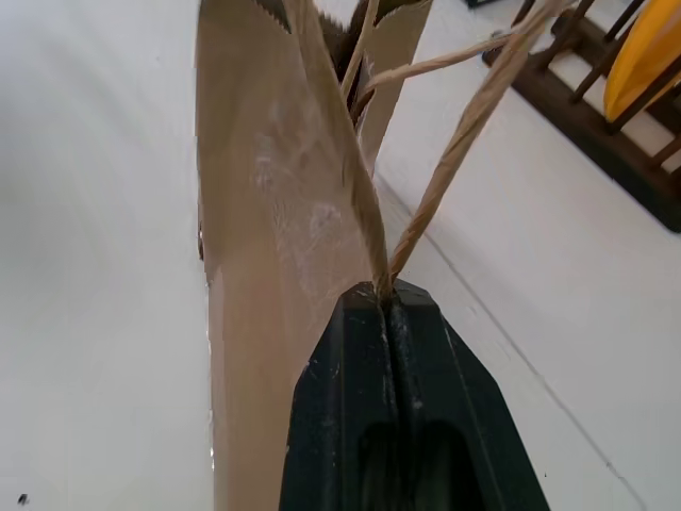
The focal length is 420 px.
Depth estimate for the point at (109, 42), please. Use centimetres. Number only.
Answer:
29.8
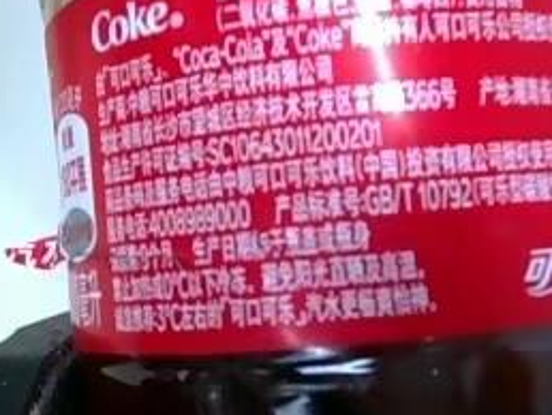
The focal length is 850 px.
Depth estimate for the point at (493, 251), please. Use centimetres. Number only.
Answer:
6.6
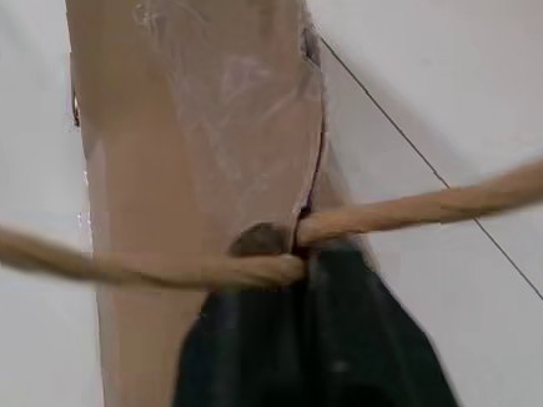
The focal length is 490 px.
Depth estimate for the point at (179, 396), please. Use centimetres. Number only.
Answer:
6.1
